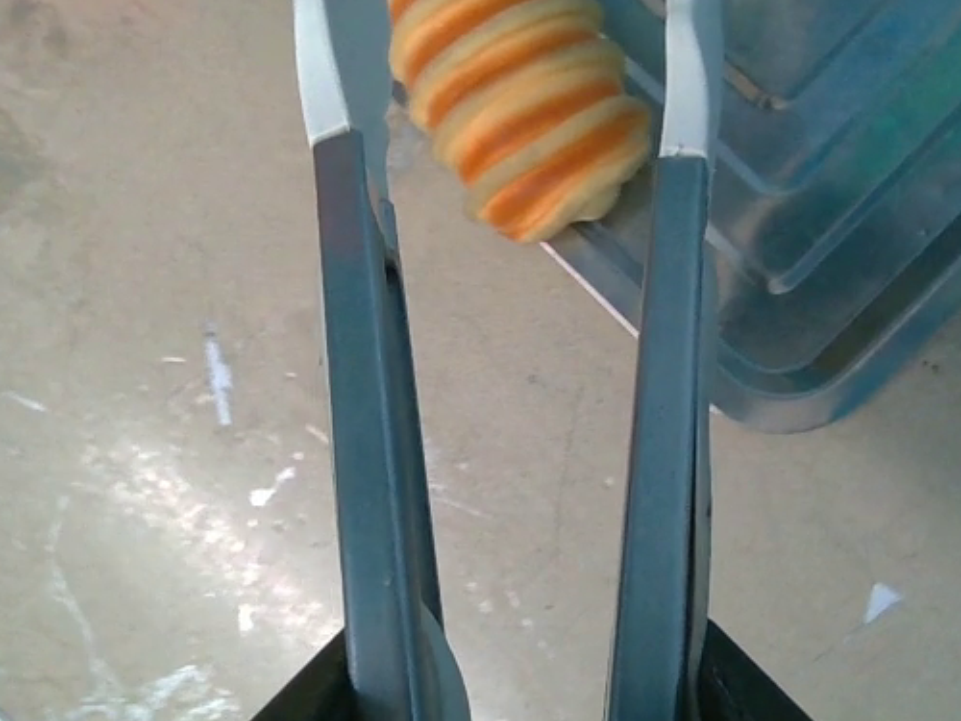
If I pad the canvas so the metal tray located at [925, 95] ends up centred, which side needs the extra padding, left or right? Answer: right
Which way does the metal tray located at [925, 95] travel if it's shoved outward, away from the photo's middle, right or left? Answer: right
